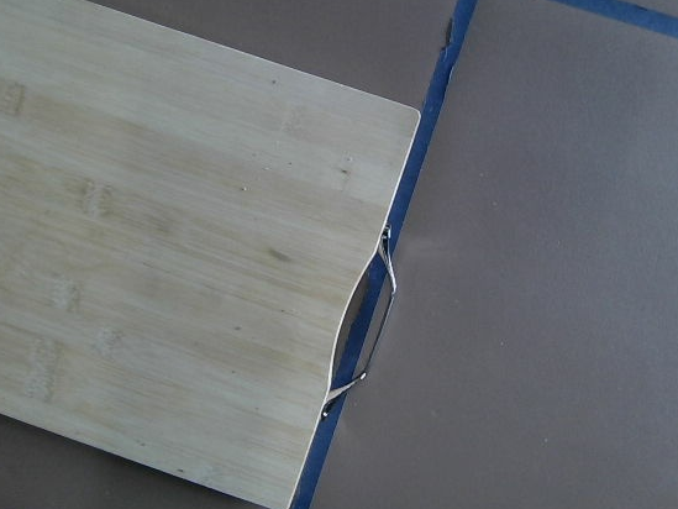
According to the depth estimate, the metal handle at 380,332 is 0.331 m from the camera.
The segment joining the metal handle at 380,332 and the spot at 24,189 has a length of 0.219 m.
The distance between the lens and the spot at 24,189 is 0.323 m.
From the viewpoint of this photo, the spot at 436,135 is 0.319 m away.
